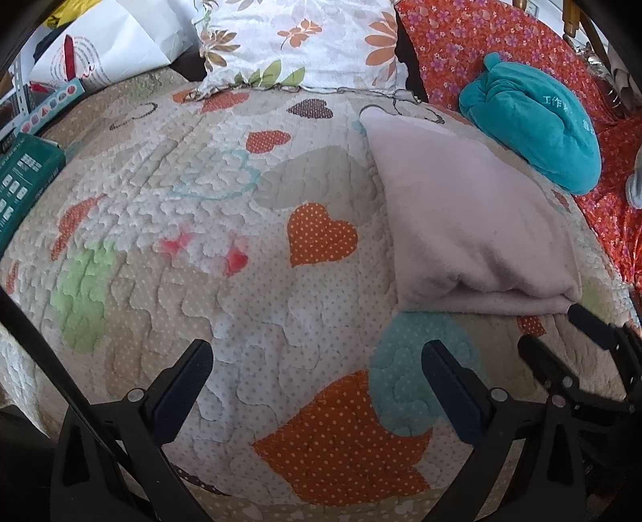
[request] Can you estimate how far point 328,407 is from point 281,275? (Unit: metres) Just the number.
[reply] 0.085
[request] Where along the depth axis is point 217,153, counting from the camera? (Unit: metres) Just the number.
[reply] 0.245
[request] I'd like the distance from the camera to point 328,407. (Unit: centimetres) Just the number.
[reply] 11.4
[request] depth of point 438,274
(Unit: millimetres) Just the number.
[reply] 118
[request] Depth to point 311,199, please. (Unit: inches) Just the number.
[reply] 7.9
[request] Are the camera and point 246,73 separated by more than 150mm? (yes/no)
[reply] yes
